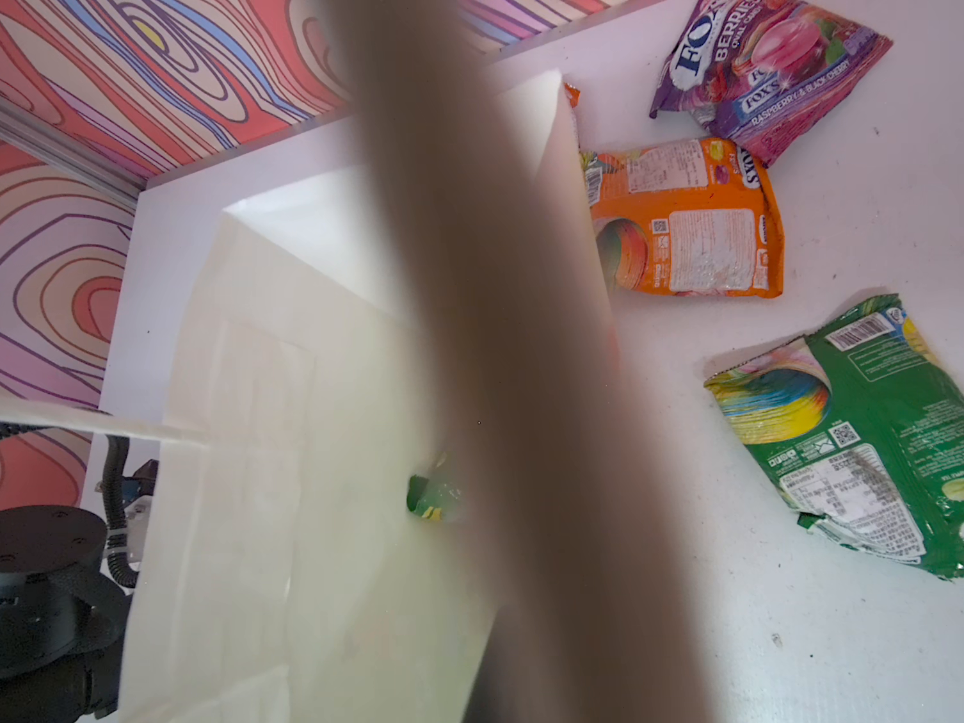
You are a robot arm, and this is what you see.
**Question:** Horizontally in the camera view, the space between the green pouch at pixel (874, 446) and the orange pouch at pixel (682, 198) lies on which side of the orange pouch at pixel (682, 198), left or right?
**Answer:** right

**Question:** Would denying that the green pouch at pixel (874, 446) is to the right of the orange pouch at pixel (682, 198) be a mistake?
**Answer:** yes

